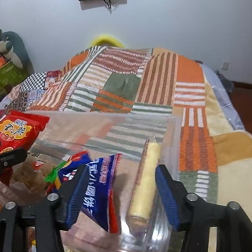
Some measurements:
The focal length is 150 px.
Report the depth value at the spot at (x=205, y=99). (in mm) 407 millimetres
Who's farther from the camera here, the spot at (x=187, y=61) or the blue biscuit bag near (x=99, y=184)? the spot at (x=187, y=61)
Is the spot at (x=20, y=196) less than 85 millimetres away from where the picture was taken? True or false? false
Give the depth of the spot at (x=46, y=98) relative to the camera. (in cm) 46 centimetres
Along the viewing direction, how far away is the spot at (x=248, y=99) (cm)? 124 centimetres
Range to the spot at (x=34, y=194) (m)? 0.17 metres
